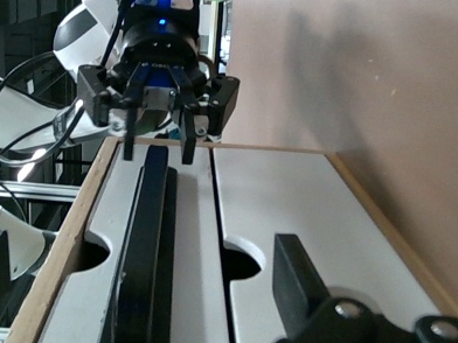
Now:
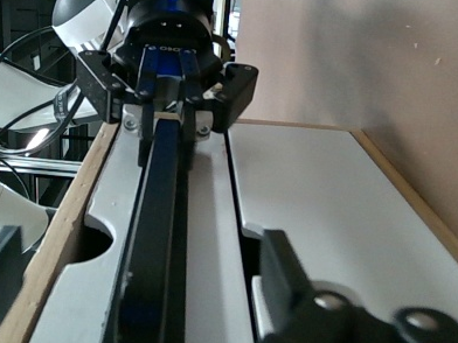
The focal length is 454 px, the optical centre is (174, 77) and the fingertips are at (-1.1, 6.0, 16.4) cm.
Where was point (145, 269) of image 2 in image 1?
[137, 271]
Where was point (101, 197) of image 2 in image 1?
[99, 216]
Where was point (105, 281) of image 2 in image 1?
[103, 286]
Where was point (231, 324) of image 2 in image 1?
[210, 323]
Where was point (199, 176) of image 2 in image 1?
[186, 196]
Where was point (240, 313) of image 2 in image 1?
[218, 313]
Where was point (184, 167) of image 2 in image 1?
[172, 188]
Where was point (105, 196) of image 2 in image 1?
[103, 215]
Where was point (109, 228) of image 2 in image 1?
[106, 242]
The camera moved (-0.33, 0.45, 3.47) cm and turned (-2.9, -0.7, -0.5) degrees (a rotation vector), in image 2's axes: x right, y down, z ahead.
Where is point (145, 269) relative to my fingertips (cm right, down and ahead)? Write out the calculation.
In image 1: (137, 271)
Lens distortion: small
Without the rotation = (137, 271) rotated by (2.9, 0.7, 0.5) degrees = (142, 244)
Disparity in y = 244 - 269 = -25 px
Pixels from centre = 244 - 77 = 167 px
Depth = (focal length * move down - pixels from centre * move ahead) / disparity = (454 * 0.45 - 167 * 3.47) / (-25) = (204.3 - 579.49) / (-25) = -375.19 / (-25) = 15.0 cm
Right of the camera = (x - centre x) * depth / focal length = (145 - 174) * 15.0 / 454 = -1.0 cm
Down from the camera = (y - centre y) * depth / focal length = (269 - 77) * 15.0 / 454 = 6.3 cm
Offset = (right, down, depth) - fingertips = (-1.0, 6.3, 15.0) - (-1.1, 6.0, 16.4) = (0.1, 0.3, -1.4) cm
Is that point where the fingertips would close? yes
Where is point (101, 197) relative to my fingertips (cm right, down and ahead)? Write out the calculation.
In image 1: (99, 216)
Lens distortion: small
Without the rotation = (99, 216) rotated by (2.9, 0.7, 0.5) degrees = (105, 190)
Disparity in y = 190 - 197 = -7 px, too small to triangulate
Depth ≈ 23.6 cm
Right of the camera = (x - centre x) * depth / focal length = (101 - 174) * 23.6 / 454 = -3.8 cm
Down from the camera = (y - centre y) * depth / focal length = (197 - 77) * 23.6 / 454 = 6.2 cm
Offset = (right, down, depth) - fingertips = (-3.8, 6.2, 23.6) - (-1.1, 6.0, 16.4) = (-2.7, 0.2, 7.2) cm
Is that point where the fingertips would close? no
